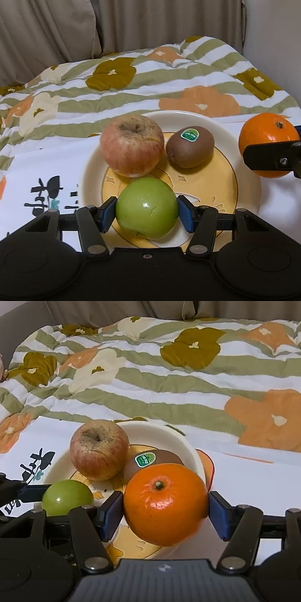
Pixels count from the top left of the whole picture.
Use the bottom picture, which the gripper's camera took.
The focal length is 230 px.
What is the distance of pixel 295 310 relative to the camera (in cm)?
82.2

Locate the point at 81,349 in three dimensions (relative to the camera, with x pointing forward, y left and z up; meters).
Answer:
(1.151, 0.385, 0.555)

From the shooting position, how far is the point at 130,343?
994 mm

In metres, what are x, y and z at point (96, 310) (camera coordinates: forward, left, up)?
(1.305, 0.372, 0.923)

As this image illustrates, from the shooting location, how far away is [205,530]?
0.220 metres

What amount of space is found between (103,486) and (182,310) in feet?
3.364

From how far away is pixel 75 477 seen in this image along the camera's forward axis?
30.2 centimetres

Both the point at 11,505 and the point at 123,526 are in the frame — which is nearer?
the point at 123,526

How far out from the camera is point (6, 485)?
19.3 cm

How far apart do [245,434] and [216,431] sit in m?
0.071

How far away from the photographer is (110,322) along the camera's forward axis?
1361 mm

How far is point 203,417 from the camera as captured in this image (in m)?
0.576

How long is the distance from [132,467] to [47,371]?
100.1 centimetres

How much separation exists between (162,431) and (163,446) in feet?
0.063

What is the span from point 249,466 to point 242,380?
1.511 feet

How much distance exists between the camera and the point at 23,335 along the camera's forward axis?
118.9 cm

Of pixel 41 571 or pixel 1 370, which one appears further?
pixel 1 370

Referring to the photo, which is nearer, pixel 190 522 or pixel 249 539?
pixel 249 539

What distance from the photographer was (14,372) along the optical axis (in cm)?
100.8

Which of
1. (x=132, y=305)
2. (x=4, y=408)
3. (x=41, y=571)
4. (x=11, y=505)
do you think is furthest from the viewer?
(x=132, y=305)

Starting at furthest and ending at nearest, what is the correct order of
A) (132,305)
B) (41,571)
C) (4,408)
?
(132,305) → (4,408) → (41,571)

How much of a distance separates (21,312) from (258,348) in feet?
4.691

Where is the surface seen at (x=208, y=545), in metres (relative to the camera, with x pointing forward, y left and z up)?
(0.209, -0.055, -0.092)
